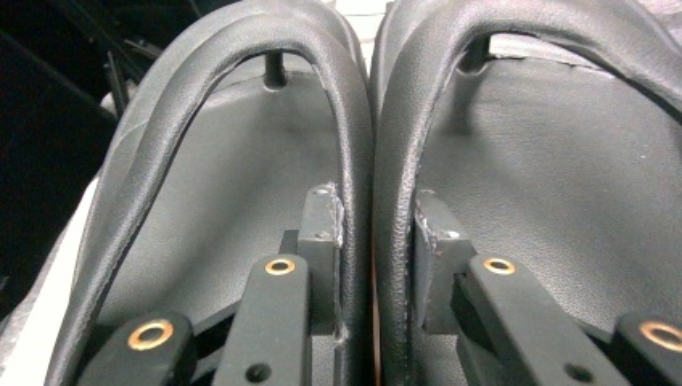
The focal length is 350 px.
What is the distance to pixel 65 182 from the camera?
105.2 cm

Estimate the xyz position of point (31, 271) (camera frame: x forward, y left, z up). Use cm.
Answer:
(100.8, 89.7, -22.8)

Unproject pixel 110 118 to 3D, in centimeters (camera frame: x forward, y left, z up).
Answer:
(114.9, 76.1, 24.6)

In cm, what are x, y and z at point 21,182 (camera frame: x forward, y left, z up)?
(95.1, 87.2, 2.7)

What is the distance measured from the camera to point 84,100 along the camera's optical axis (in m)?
1.07

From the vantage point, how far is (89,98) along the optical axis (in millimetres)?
1081

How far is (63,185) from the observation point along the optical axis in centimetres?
105.1

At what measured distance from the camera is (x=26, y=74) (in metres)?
0.91

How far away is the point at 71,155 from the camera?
1058mm

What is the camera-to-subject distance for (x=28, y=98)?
92.9 cm

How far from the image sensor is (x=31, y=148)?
3.146ft

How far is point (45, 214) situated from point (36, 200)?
0.169ft

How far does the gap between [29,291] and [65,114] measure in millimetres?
530

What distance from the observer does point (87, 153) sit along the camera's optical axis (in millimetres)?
1103
